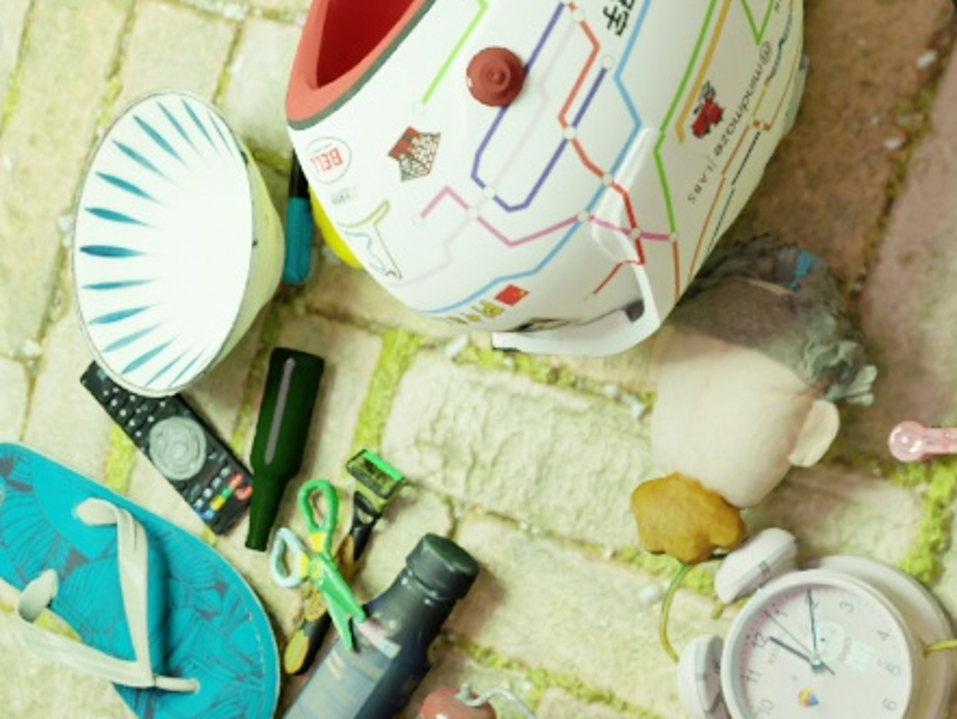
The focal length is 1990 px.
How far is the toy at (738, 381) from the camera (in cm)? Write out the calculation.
Opposite edges: (839, 284), (637, 532)
Real span across the view ≈ 16.6 cm
Apparent span = √((839 − 637)² + (532 − 284)²) = 320 px
Distance from the camera = focal length × real span ÷ apparent span = 1990 × 16.6 ÷ 320 = 103.2 cm
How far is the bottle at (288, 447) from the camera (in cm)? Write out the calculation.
Opposite edges: (300, 350), (256, 550)
Real span across the view ≈ 12.3 cm
Apparent span = √((300 − 256)² + (550 − 350)²) = 205 px
Distance from the camera = focal length × real span ÷ apparent span = 1990 × 12.3 ÷ 205 = 119.4 cm
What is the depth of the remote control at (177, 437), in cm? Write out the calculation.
Opposite edges: (91, 361), (236, 525)
Real span across the view ≈ 13.7 cm
Apparent span = √((236 − 91)² + (525 − 361)²) = 219 px
Distance from the camera = focal length × real span ÷ apparent span = 1990 × 13.7 ÷ 219 = 124.5 cm
